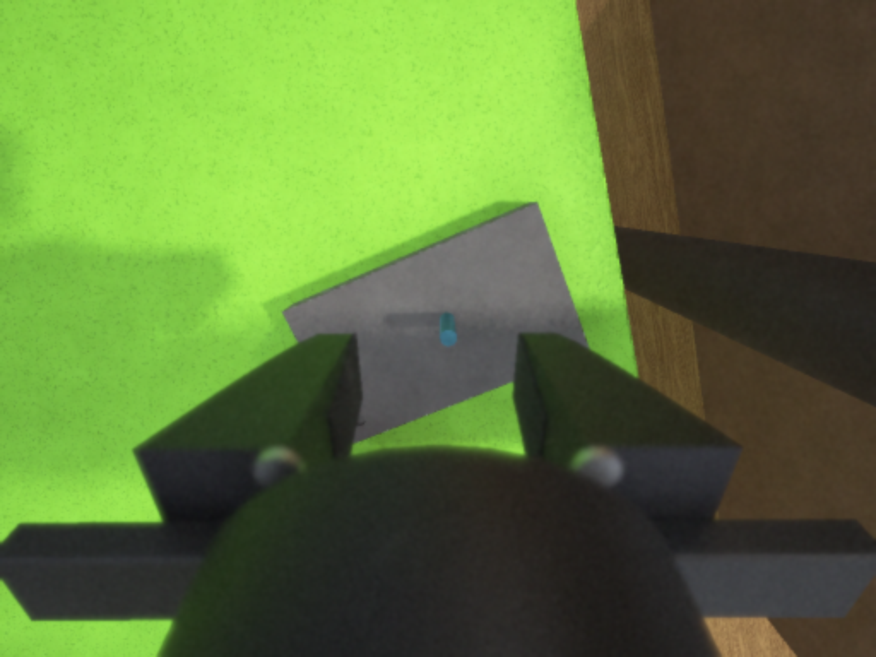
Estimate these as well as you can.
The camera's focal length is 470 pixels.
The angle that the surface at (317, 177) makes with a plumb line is 90 deg.
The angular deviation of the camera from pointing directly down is 15 deg.
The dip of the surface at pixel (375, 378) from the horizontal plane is 0 deg.
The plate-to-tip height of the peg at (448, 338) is 3 centimeters.
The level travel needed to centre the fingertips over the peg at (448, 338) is 2 centimeters.
